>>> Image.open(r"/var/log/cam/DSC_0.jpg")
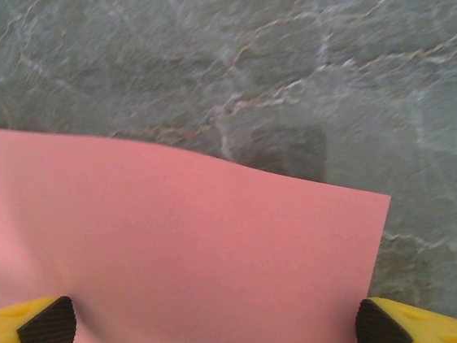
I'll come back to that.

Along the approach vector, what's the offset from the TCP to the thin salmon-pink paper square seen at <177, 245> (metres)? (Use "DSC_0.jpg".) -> 0.015
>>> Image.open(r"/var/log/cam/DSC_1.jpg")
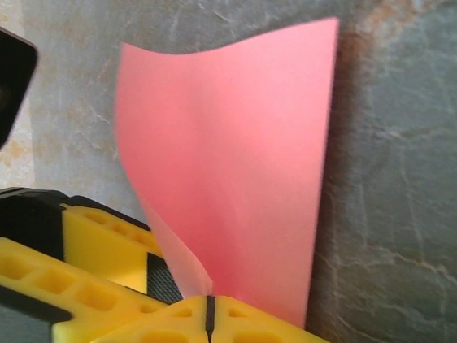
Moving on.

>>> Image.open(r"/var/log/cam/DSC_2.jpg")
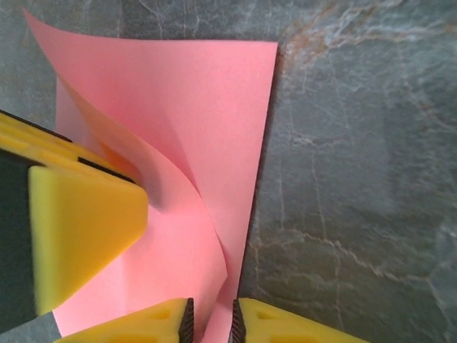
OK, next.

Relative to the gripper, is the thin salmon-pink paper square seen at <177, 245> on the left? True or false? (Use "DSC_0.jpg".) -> true
